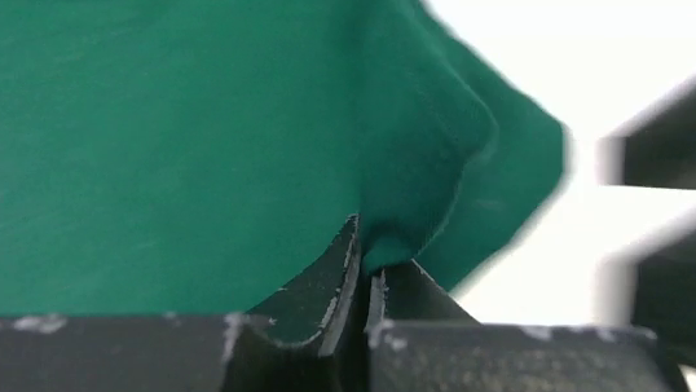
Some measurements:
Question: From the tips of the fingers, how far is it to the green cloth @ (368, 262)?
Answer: 1.8 in

